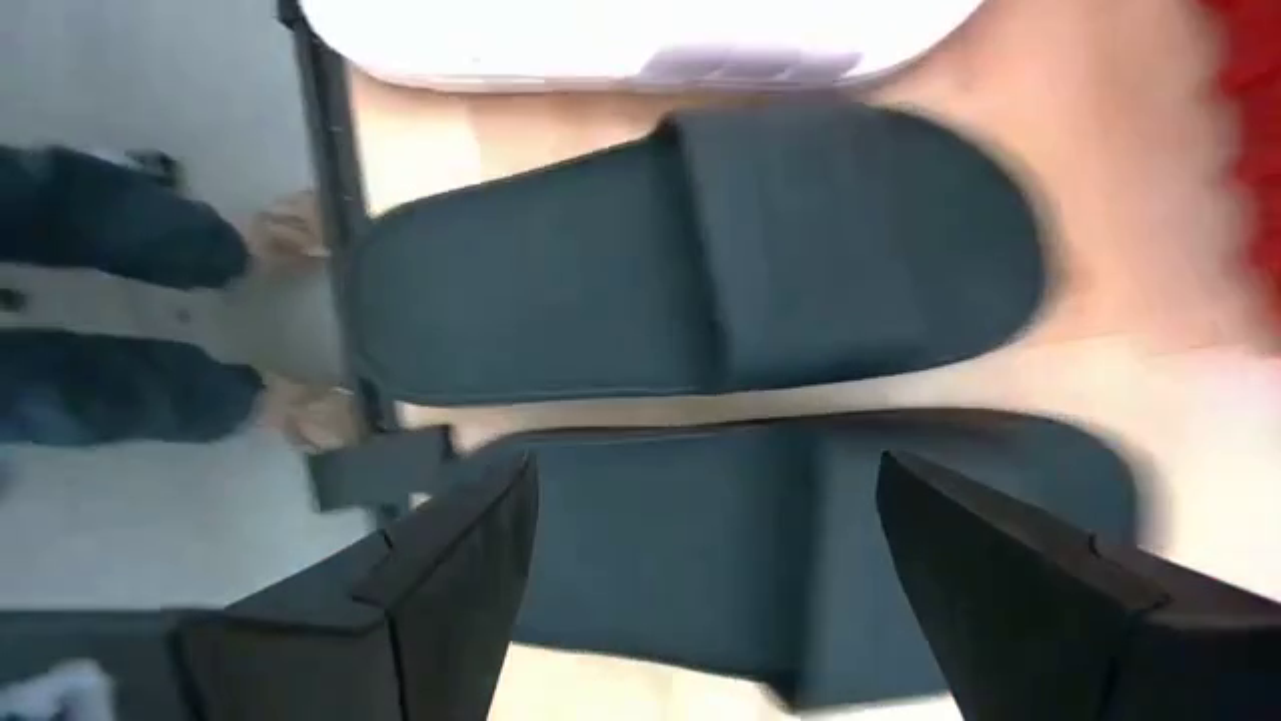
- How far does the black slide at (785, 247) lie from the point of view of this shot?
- 20.5cm
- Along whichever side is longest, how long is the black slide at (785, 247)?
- 23.9cm
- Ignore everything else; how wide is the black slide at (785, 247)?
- 9.0cm
